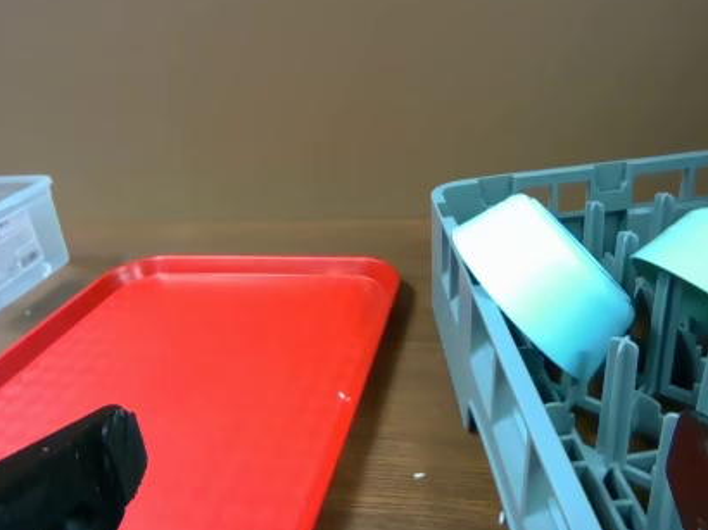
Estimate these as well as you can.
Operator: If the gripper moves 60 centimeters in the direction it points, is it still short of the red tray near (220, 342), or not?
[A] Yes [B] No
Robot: B
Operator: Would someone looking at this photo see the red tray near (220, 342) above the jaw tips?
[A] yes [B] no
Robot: A
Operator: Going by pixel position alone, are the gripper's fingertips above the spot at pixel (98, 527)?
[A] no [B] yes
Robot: B
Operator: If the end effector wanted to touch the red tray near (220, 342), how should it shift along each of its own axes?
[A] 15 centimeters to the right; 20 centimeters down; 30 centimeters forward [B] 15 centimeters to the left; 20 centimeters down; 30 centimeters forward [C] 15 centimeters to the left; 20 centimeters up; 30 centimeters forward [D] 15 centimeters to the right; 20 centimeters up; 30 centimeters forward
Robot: B
